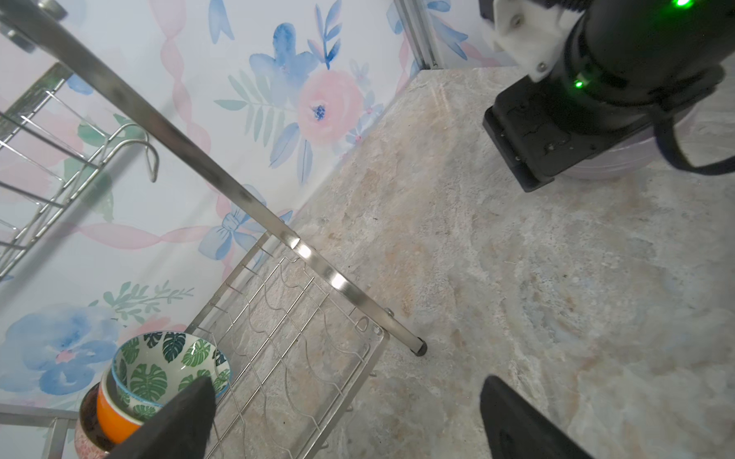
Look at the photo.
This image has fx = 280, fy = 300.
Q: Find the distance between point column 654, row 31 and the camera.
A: 4 in
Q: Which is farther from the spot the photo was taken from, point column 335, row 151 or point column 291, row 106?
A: point column 335, row 151
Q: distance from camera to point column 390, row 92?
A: 24 in
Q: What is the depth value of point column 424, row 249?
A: 14 in
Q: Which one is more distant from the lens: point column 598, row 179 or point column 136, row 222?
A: point column 136, row 222
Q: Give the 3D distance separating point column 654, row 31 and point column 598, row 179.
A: 8 in
